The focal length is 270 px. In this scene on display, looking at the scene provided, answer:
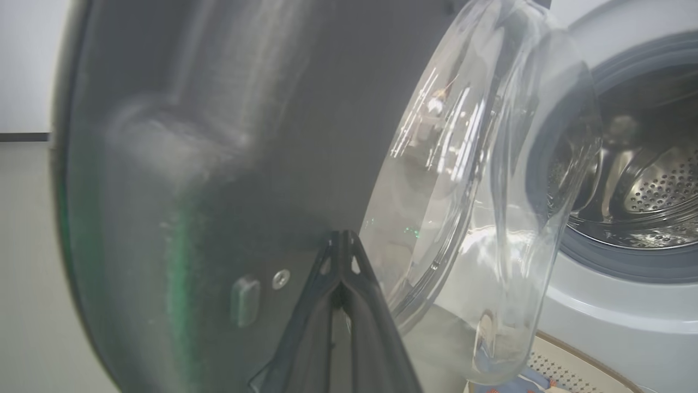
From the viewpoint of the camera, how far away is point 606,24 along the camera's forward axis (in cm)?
29.1

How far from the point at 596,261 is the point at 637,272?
5.1 centimetres

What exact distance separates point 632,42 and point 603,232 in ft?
0.86

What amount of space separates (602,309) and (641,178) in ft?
0.70

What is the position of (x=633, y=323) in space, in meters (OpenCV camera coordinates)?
(0.437, 0.203, 0.393)

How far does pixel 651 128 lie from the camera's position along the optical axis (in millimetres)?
320

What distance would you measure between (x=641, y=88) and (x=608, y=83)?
33mm

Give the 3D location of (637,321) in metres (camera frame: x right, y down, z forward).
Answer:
(0.440, 0.199, 0.390)

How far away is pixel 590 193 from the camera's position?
39.4cm

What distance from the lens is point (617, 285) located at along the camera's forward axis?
396 mm

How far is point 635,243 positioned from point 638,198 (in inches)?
2.58

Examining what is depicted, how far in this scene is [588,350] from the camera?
0.45 m

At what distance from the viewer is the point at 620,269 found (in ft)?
1.27

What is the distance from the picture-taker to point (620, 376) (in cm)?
41.7

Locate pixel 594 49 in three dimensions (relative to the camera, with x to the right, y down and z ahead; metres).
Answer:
(0.288, -0.165, 0.305)

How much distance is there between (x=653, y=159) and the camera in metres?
0.34

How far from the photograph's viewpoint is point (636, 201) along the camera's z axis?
0.36 metres
